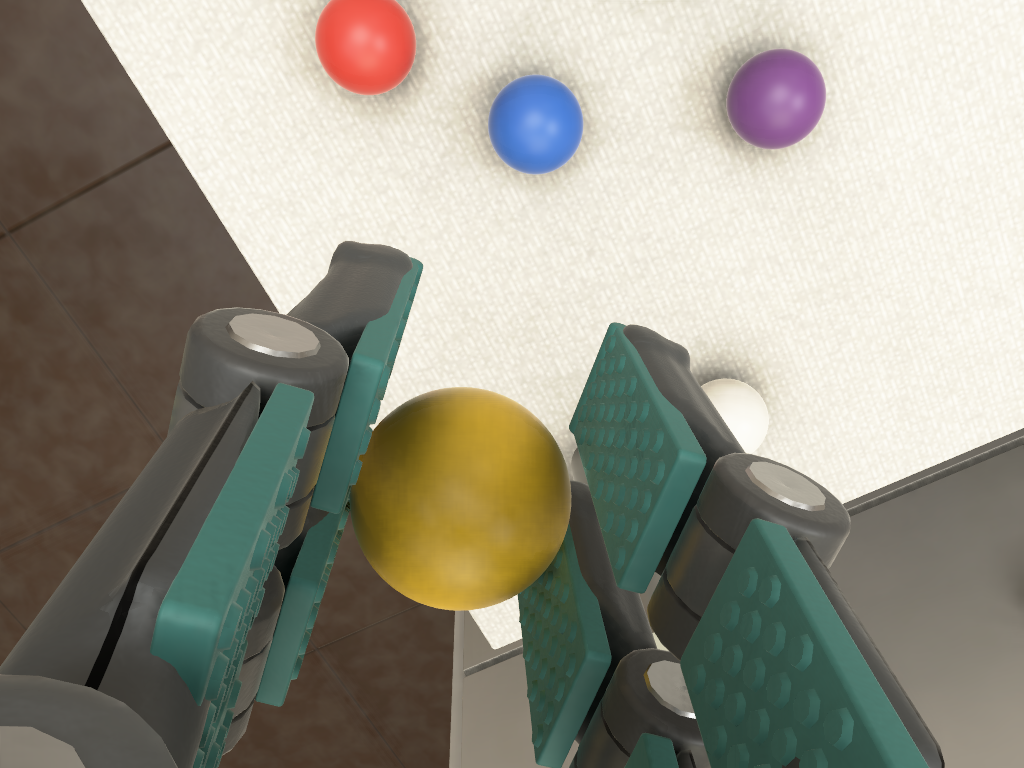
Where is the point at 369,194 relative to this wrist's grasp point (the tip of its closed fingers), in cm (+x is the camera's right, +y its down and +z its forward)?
(-4.8, -8.6, 19.7)

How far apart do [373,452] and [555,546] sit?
3.0 centimetres

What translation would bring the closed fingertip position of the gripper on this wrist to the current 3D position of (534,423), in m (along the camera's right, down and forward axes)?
(0.010, -0.008, -0.002)

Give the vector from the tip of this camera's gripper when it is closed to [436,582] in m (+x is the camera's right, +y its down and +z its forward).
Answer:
(-0.004, 0.014, -0.010)

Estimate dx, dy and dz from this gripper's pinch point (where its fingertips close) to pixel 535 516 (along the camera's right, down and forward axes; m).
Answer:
(0.010, 0.004, -0.010)

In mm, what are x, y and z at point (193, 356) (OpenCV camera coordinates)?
(-30, -3, 81)

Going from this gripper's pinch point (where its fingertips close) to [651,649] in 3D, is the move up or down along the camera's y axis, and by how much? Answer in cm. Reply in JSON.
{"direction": "down", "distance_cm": 2.1}

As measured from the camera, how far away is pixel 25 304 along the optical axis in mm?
1195

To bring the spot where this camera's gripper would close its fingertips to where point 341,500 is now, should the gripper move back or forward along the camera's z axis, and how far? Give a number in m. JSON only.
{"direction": "back", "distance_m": 0.031}

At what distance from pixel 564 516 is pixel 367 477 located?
0.096 ft

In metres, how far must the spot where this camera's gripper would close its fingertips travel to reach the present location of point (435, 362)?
0.227

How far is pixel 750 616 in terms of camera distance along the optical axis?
8.0 centimetres

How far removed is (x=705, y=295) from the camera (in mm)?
346

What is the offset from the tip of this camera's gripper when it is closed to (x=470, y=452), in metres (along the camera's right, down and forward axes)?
(0.001, -0.005, -0.012)

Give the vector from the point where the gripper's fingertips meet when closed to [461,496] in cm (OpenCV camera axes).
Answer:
(-0.1, 0.1, -1.4)

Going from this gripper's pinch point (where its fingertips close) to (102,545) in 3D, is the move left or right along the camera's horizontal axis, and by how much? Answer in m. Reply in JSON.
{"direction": "left", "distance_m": 0.022}

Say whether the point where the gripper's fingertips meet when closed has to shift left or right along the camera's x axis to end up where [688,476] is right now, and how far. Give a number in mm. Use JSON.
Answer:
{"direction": "right", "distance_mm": 27}

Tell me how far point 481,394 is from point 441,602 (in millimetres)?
31

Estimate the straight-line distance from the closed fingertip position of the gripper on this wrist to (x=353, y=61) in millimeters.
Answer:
195

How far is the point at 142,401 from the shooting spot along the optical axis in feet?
4.131
